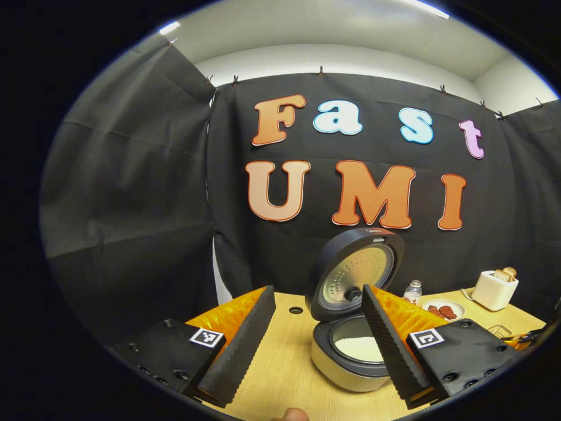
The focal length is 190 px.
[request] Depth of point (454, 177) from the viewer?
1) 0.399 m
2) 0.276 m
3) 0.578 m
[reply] 3
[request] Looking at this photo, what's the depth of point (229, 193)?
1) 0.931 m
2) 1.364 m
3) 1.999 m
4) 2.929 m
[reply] 1
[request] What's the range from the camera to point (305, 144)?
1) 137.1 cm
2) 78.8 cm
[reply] 2
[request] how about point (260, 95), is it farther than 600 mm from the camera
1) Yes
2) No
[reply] 1
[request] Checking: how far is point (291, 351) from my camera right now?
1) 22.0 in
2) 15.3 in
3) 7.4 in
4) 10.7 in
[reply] 2
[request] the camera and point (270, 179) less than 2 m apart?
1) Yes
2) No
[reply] 1
